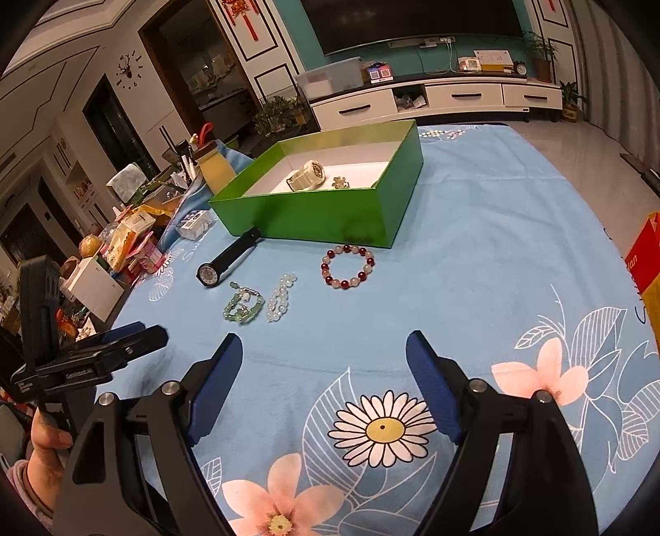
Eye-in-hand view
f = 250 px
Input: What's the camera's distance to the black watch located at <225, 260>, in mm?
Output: around 321 mm
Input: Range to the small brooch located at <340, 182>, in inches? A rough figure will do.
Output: around 14 in
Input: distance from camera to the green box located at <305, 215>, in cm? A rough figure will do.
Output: around 28 cm
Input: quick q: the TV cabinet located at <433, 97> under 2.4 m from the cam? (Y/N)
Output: Y
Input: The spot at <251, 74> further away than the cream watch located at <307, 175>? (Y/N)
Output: Y
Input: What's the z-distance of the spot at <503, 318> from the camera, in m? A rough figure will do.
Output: around 0.16 m
